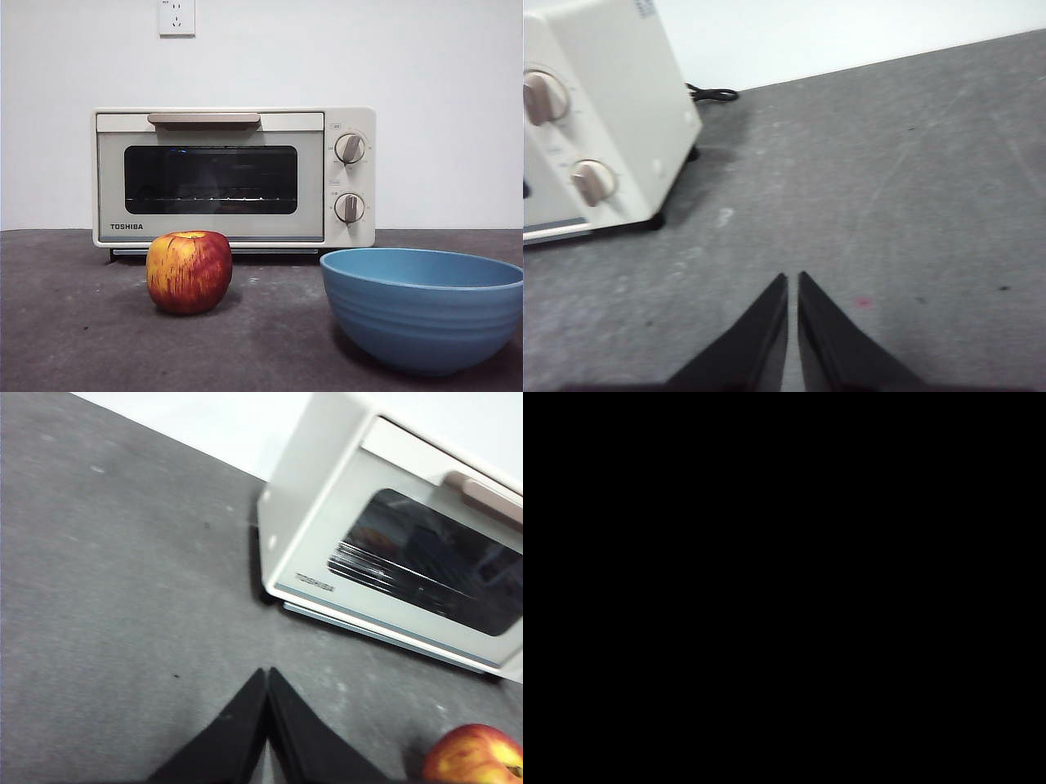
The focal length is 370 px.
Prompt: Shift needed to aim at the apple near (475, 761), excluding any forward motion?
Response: 13.6 centimetres right, 12.2 centimetres down

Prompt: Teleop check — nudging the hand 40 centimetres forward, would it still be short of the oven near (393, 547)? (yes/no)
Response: no

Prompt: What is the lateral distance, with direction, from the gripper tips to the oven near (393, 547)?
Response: 11.0 centimetres right

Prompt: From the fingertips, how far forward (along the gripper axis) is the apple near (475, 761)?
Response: approximately 8.5 centimetres

